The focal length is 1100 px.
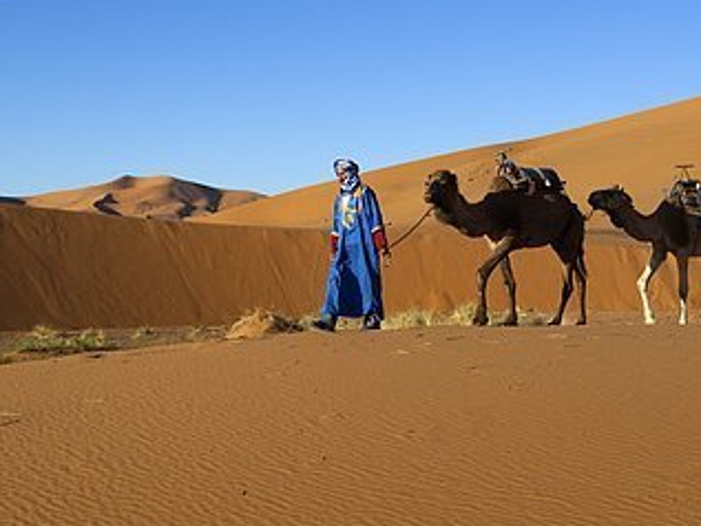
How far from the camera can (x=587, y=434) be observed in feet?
20.5

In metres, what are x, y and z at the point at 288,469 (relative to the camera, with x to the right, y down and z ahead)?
(-0.32, 1.06, 5.64)

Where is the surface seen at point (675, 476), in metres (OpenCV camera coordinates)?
(1.60, 1.05, 5.39)

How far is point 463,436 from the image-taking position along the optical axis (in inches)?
245

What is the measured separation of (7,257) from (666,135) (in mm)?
55312

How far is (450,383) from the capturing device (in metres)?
7.80

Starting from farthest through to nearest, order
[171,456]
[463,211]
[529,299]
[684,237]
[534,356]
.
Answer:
[529,299], [684,237], [463,211], [534,356], [171,456]

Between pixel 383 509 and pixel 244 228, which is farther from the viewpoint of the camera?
pixel 244 228

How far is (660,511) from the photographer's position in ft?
15.9

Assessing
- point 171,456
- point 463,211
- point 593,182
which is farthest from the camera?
point 593,182

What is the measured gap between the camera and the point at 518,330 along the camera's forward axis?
1145cm

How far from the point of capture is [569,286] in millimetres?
15325

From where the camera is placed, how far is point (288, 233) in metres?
33.5

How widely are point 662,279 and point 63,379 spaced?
2479 centimetres

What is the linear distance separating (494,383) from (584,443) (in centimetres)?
176

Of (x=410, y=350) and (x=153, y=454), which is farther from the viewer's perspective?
(x=410, y=350)

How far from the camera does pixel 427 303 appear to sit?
1207 inches

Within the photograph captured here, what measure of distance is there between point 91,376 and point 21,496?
358 cm

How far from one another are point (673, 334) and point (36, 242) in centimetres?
2053

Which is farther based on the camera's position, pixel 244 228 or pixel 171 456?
pixel 244 228

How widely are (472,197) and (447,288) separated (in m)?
23.0

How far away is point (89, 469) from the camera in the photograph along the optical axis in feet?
18.8

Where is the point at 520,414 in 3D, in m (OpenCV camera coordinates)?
(1.05, 0.93, 6.76)
